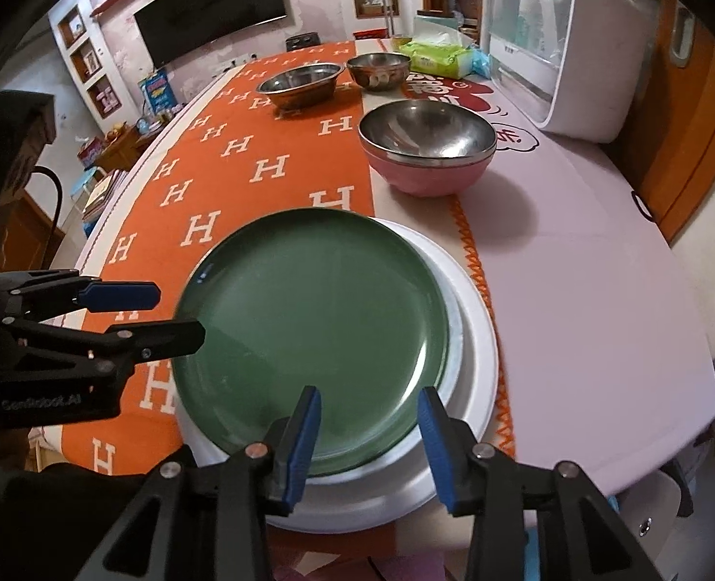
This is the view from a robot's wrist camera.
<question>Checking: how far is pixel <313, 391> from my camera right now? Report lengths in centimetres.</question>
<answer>Its depth is about 11.3 centimetres.</answer>
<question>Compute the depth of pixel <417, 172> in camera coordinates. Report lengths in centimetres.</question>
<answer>Its depth is about 21.2 centimetres.</answer>
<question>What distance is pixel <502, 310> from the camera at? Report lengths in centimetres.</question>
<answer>Maybe 20.0 centimetres.</answer>
